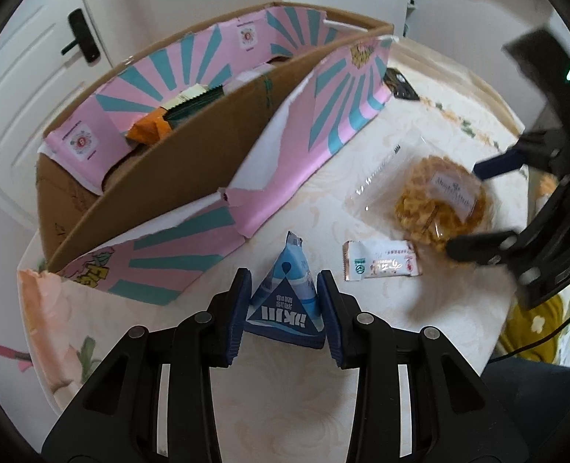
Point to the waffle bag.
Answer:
(438, 202)

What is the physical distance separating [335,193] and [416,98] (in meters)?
0.202

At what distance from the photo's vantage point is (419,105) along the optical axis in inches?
8.64

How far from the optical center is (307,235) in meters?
0.160

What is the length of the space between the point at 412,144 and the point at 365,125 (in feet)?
0.172

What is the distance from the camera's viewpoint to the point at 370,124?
20.5cm

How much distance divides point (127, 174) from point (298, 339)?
0.355 feet

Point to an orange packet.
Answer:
[148,129]

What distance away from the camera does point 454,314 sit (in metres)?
0.121

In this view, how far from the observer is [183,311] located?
143mm

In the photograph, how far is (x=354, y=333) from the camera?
72 millimetres

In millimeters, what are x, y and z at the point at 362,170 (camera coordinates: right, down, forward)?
(66, -51, 179)

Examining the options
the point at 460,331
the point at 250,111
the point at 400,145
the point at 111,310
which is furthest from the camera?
the point at 400,145

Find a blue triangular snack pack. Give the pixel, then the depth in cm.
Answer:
[287, 306], 10.4 cm

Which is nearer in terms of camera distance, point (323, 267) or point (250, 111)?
point (250, 111)

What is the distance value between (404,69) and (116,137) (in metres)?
0.419

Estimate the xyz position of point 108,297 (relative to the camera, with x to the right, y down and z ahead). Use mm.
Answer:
(-155, 61, 149)

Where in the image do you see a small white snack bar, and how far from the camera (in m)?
[381, 265], 0.140 m

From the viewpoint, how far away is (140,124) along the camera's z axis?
0.157m

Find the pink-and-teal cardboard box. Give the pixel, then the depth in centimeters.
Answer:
(196, 169), 8.7 centimeters

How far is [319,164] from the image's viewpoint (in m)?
0.178
